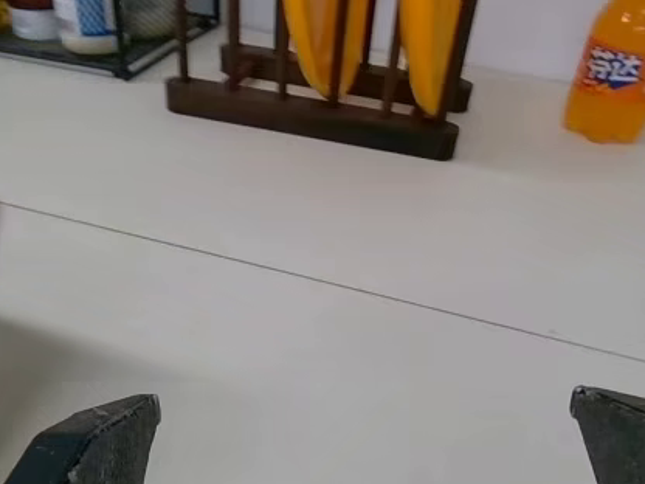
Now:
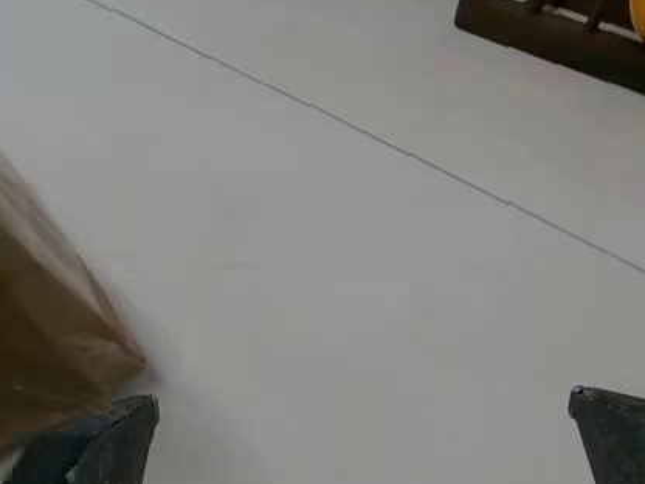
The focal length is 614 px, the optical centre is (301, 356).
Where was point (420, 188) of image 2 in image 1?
[166, 266]
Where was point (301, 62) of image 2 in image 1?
[29, 172]
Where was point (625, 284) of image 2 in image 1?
[354, 306]
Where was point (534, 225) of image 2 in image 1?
[271, 275]
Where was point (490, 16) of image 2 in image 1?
[198, 98]
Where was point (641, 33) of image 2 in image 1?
[320, 92]
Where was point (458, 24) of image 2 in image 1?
[171, 109]
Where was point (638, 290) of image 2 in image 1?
[365, 309]
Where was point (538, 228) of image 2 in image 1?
[275, 277]
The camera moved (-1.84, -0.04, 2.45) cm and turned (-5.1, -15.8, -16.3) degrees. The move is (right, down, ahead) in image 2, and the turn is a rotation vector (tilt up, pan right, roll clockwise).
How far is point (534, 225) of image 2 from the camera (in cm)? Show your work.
Match in image 1: (271, 275)
Lens distortion: small
With the camera's turn undone = (271, 275) rotated by (5.1, 15.8, 16.3) degrees = (475, 235)
Disparity in x = 475 - 534 = -59 px
Pixels from centre = 475 - 301 = 174 px
Depth = (focal length * move right - pixels from centre * move ahead) / disparity = (614 * (-1.84) - 174 * 2.45) / (-59) = (-1129.76 - 426.3) / (-59) = -1556.06 / (-59) = 26.4 cm
